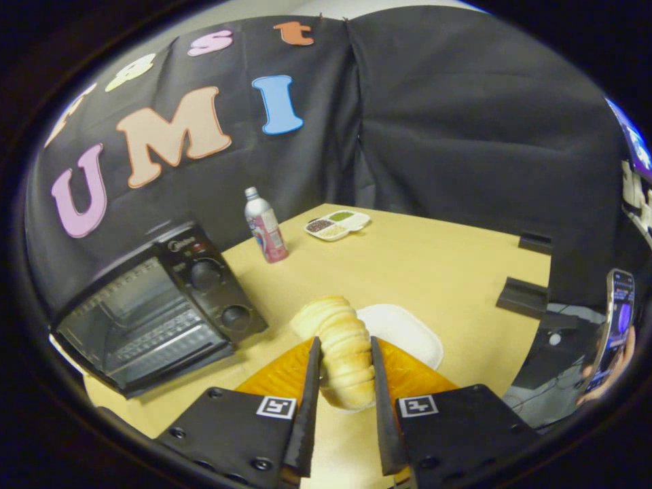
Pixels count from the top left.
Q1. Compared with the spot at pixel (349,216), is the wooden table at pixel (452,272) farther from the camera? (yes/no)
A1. No.

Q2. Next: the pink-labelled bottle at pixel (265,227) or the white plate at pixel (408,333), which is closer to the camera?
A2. The white plate.

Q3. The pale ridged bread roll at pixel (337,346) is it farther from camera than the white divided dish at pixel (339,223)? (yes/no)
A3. No.

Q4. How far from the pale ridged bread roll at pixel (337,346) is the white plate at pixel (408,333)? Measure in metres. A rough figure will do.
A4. 0.15 metres.

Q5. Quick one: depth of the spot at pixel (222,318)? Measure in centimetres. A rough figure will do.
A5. 24 centimetres.

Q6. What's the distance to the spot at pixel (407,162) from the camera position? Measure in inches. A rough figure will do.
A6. 33 inches.

